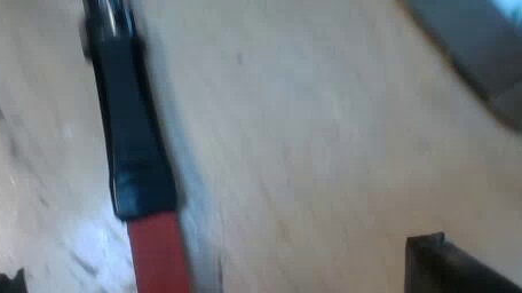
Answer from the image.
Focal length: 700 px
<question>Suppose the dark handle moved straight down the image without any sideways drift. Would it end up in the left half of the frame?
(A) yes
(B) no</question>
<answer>(A)</answer>
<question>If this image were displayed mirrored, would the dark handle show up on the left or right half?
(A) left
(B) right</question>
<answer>(B)</answer>
